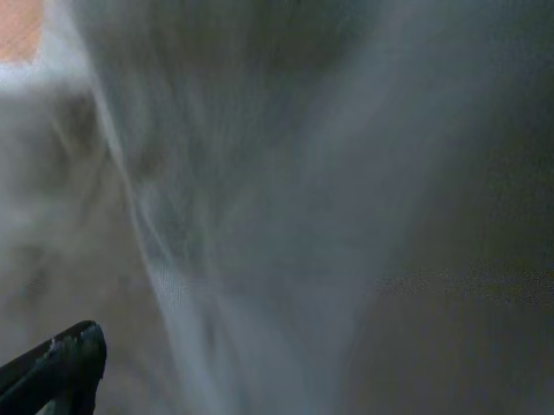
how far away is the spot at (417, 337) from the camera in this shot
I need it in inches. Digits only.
7.1
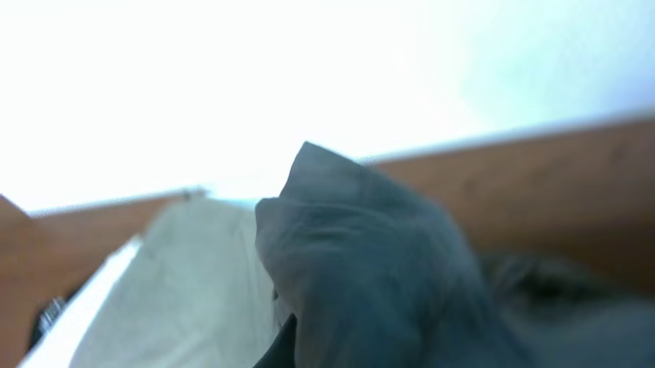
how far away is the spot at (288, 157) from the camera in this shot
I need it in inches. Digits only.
23.1
